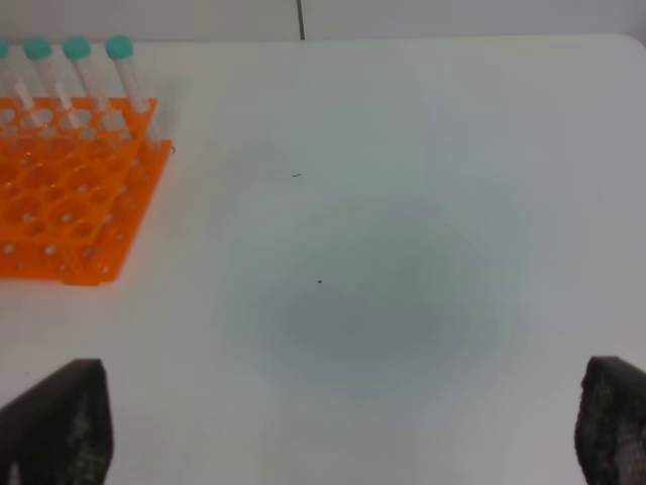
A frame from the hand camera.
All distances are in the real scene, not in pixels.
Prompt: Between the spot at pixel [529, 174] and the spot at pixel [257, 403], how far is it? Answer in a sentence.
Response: The distance is about 9.6 inches.

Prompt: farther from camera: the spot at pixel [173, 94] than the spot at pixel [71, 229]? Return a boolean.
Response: true

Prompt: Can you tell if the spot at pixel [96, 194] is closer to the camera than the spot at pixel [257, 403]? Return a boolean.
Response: false

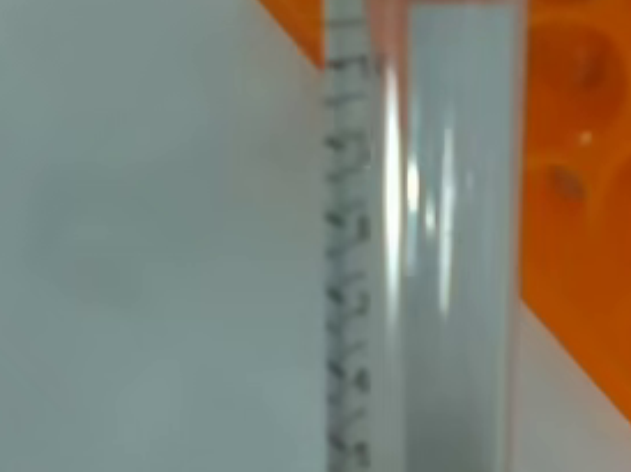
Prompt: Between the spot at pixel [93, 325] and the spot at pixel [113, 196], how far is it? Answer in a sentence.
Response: The distance is about 0.9 inches.

